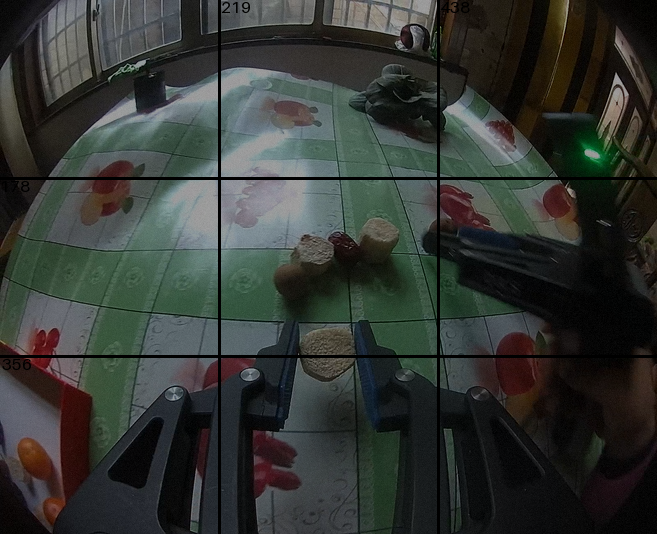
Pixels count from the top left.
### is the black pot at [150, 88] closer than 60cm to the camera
Yes.

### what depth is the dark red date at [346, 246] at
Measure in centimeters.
About 17.6cm.

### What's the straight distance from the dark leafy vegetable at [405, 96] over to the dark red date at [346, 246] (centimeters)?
About 33.9cm.

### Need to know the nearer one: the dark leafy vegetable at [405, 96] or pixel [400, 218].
Pixel [400, 218].

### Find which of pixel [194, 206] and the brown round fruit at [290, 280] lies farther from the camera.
Pixel [194, 206].

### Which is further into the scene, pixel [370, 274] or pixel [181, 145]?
Pixel [181, 145].

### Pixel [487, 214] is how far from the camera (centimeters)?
About 24.9cm.

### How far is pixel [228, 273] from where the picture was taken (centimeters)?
About 17.5cm.

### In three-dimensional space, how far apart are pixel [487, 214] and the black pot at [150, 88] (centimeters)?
About 52.6cm.

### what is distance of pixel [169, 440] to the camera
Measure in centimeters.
About 4.5cm.

